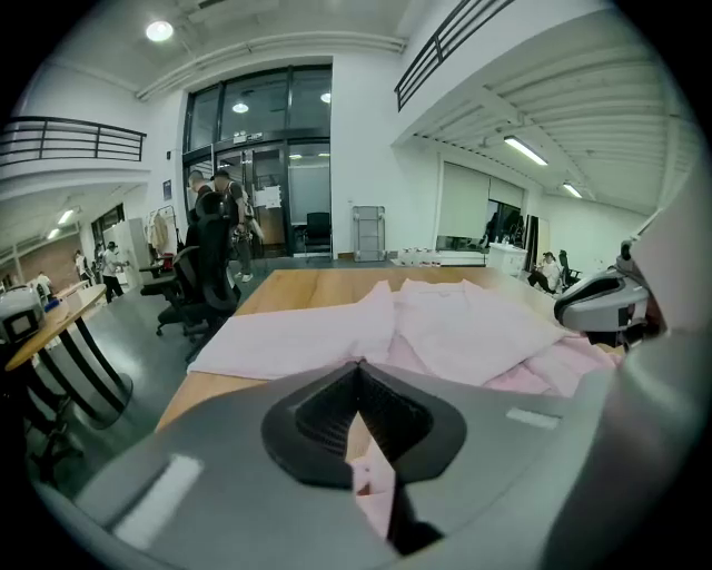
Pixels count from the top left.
how far is it the spot at (317,180) to the spot at (329,253)
Options: 0.88 m | 1.58 m | 0.49 m | 2.86 m
1.58 m
I want to know how far the spot at (412,341) is from the camera.
Options: 0.27 m | 0.12 m
0.27 m
Would you say the spot at (415,148) or the spot at (465,259) is farther from the camera?
Options: the spot at (465,259) | the spot at (415,148)
the spot at (465,259)
the depth at the spot at (329,253)?
Options: 5.98 m | 3.63 m | 9.86 m
3.63 m
i need the depth for the spot at (317,180)
Options: 2.20 m | 3.19 m | 1.52 m
3.19 m
